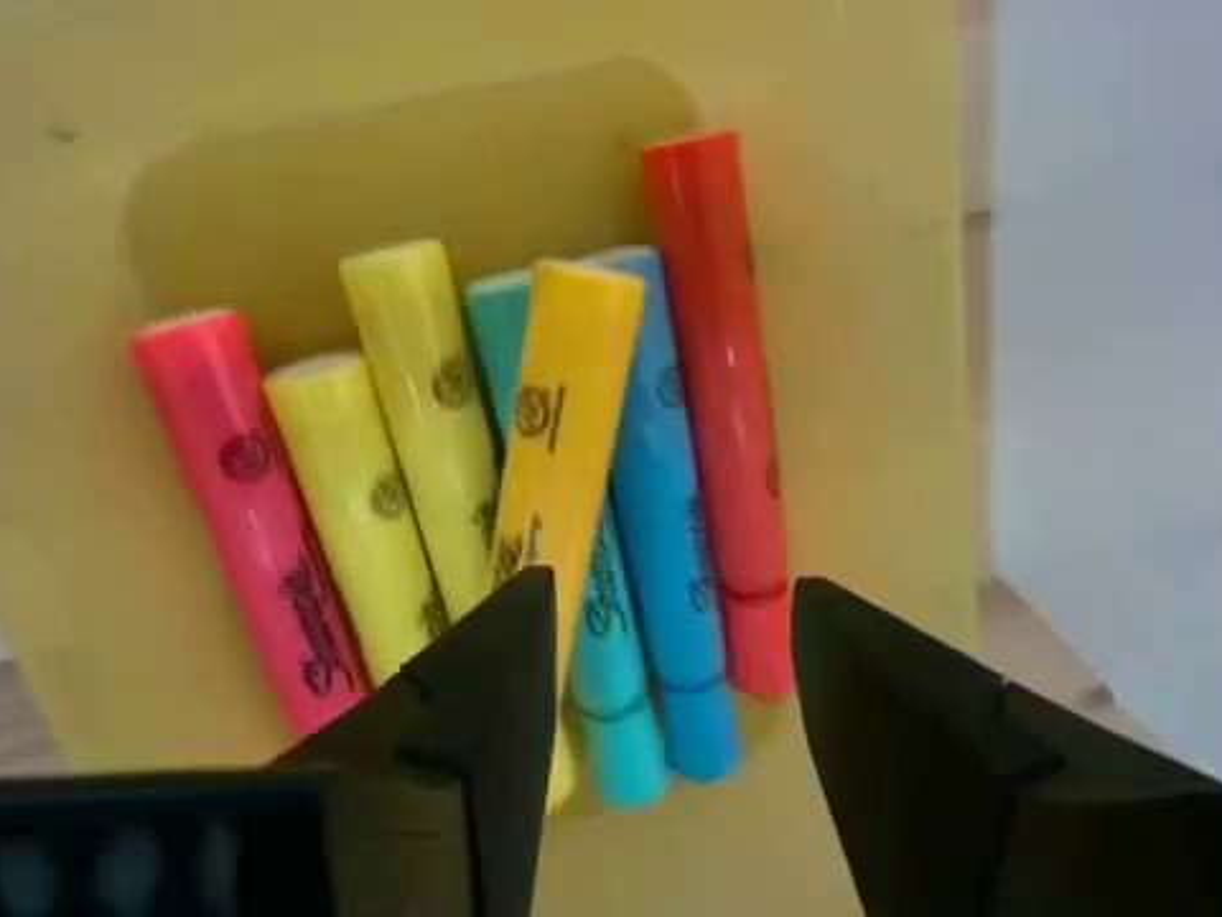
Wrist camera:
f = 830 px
Imagine someone sliding the red marker seen at (x=691, y=166) over to the yellow marker seen at (x=395, y=278). Right or left, in the image? left
Robot gripper fingers open to 3 centimeters: is the red marker seen at (x=691, y=166) narrow enough to fit between them? (Y/N) Y
